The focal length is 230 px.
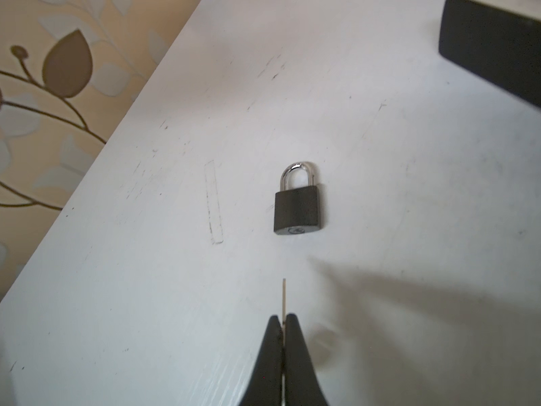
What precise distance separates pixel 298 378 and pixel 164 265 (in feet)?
0.596

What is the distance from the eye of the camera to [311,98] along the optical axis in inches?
7.96

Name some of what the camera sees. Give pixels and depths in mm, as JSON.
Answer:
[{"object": "key", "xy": [283, 298], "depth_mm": 145}]

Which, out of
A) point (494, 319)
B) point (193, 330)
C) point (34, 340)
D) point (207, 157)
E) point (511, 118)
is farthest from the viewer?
point (34, 340)

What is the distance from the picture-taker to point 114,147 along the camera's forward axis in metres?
0.388

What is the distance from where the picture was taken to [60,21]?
0.393 metres

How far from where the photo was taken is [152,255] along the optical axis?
22.8 centimetres

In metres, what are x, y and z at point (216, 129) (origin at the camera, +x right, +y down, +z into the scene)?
(-0.059, -0.078, 0.259)

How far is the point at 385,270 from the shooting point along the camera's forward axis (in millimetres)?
122

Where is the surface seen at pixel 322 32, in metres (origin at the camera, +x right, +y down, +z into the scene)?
(0.056, -0.168, 0.233)

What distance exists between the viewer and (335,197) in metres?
0.154

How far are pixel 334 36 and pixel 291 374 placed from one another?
26.2cm

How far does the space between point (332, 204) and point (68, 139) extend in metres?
0.505

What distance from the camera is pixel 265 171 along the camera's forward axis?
19.6cm

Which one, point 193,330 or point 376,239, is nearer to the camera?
point 376,239

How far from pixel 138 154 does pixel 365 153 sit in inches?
12.27

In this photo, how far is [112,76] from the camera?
46.0 centimetres

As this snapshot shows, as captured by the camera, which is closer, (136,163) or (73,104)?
(136,163)
